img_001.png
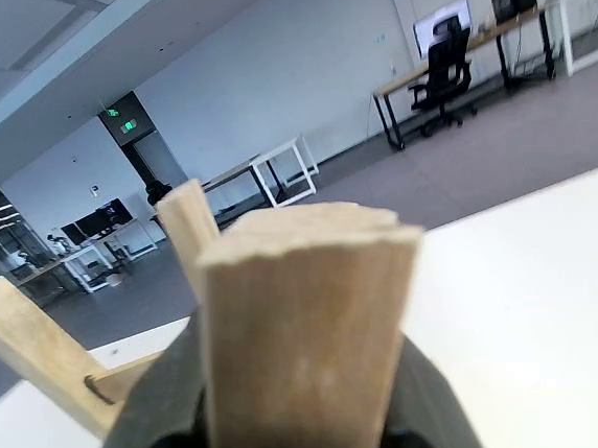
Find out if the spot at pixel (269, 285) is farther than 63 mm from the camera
No
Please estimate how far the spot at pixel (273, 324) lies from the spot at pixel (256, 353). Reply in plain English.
Best guess: 6 mm.
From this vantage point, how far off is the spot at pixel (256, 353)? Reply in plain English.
Roughly 50 mm.
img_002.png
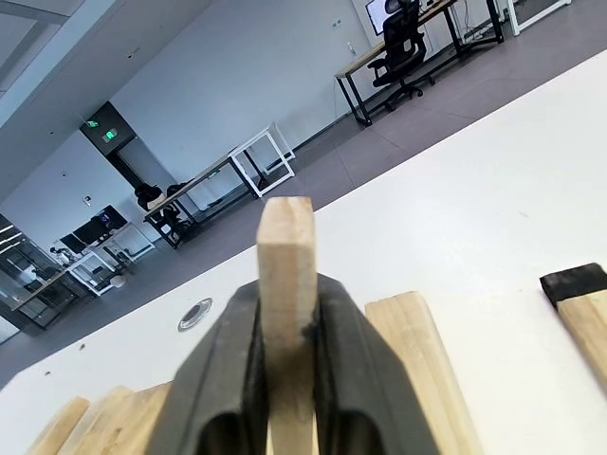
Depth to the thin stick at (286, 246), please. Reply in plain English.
It's 61 mm away.
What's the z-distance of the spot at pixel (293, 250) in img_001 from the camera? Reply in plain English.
About 46 mm from the camera.
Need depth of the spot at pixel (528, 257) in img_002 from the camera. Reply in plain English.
Somewhere near 183 mm.
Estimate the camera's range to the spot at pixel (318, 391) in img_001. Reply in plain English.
53 mm or so.
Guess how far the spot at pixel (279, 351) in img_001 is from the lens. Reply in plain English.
I'd say 50 mm.
